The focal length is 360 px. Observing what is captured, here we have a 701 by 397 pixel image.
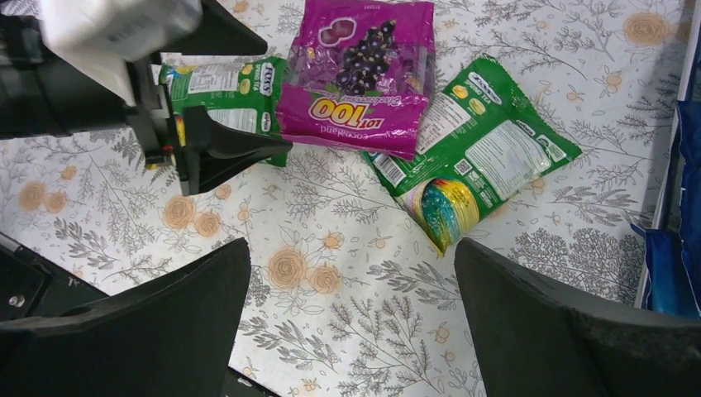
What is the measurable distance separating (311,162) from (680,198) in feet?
1.03

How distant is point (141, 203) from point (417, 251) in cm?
31.9

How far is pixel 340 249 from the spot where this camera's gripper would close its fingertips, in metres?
0.21

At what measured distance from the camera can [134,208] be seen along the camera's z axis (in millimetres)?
413

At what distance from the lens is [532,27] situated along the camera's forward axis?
0.38 meters

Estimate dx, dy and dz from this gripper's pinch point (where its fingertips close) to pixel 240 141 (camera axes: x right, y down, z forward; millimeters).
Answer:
(-69, -56, 70)

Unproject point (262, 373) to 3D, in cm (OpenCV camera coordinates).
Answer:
(-8.7, 16.3, 33.9)

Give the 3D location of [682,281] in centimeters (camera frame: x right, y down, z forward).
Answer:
(23.2, 5.6, 24.9)

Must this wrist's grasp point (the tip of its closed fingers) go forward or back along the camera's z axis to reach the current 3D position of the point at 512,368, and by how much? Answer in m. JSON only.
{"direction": "back", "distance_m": 0.053}

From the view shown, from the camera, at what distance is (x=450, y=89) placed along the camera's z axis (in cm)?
35.0

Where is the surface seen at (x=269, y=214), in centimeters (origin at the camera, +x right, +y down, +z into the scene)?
(-8.9, 1.3, 37.9)

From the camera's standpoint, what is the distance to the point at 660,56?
345mm

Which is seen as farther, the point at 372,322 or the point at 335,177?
the point at 335,177

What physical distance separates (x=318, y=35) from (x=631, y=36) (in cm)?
31.5

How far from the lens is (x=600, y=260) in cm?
31.0

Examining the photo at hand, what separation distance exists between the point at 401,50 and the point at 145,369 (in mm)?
319

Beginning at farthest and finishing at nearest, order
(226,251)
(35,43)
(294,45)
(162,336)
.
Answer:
1. (294,45)
2. (35,43)
3. (226,251)
4. (162,336)

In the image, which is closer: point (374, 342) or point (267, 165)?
point (374, 342)

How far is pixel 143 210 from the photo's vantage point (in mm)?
410

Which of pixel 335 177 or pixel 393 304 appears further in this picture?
pixel 335 177

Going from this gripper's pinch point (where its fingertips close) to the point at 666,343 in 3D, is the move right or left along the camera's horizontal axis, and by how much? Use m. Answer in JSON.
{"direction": "right", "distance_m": 0.044}

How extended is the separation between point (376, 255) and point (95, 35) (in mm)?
272

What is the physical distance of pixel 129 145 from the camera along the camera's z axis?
0.44m

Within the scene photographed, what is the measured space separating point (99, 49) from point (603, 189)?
38.1cm

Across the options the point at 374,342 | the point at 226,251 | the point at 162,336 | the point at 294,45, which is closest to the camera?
the point at 162,336

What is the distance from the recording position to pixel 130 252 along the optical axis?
0.40m

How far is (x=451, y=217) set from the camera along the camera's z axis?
31.7 cm
